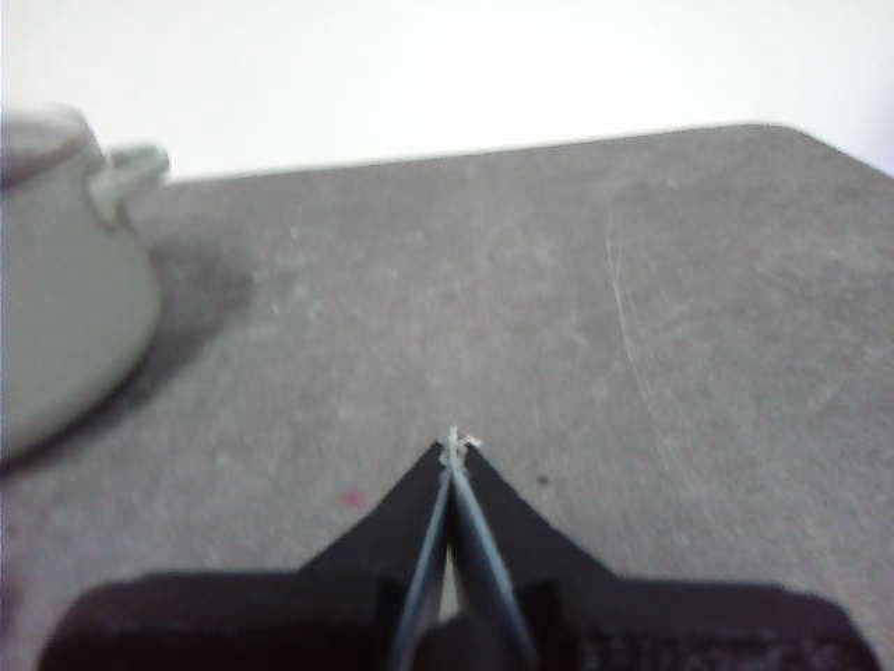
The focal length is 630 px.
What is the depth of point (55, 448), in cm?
34.0
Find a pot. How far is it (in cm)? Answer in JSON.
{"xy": [63, 280], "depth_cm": 31.5}
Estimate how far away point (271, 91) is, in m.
0.682
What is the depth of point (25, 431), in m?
0.310
